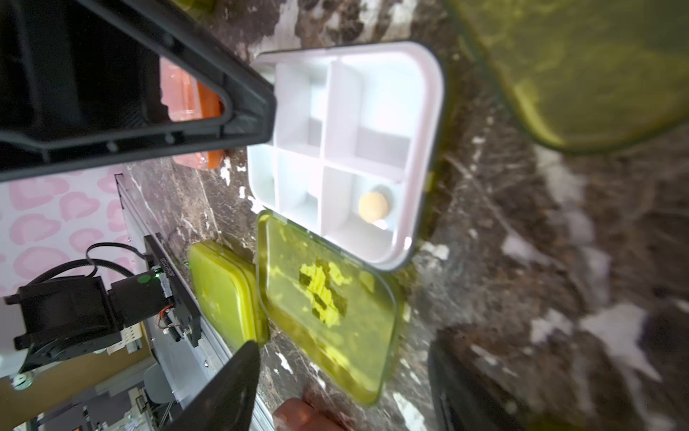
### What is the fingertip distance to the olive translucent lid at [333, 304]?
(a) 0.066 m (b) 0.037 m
b

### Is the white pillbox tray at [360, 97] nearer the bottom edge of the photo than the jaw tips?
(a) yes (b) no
b

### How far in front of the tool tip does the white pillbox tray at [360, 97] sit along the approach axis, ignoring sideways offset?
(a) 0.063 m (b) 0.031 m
b

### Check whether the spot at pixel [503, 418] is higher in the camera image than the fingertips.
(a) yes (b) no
b

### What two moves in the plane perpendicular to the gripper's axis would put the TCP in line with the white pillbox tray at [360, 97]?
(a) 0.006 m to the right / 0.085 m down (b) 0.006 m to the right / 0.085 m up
b

